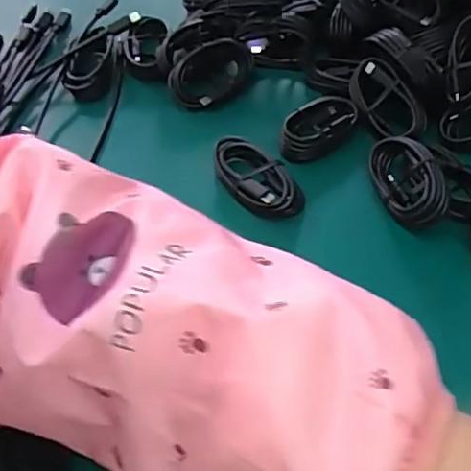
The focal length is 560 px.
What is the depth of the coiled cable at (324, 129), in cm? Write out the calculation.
Opposite edges: (280, 153), (355, 106)
True span ≈ 6.9 cm
Apparent span = √((355 - 280)² + (153 - 106)²) = 89 px
Distance from the camera = focal length × true span / apparent span = 560 × 6.9 / 89 = 43.4 cm
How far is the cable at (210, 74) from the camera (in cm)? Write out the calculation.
Opposite edges: (171, 95), (252, 55)
True span ≈ 7.5 cm
Apparent span = √((252 - 171)² + (95 - 55)²) = 90 px
Distance from the camera = focal length × true span / apparent span = 560 × 7.5 / 90 = 46.7 cm
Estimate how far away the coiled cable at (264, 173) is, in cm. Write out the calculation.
Opposite edges: (214, 151), (303, 209)
True span ≈ 7.6 cm
Apparent span = √((303 - 214)² + (209 - 151)²) = 106 px
Distance from the camera = focal length × true span / apparent span = 560 × 7.6 / 106 = 40.2 cm
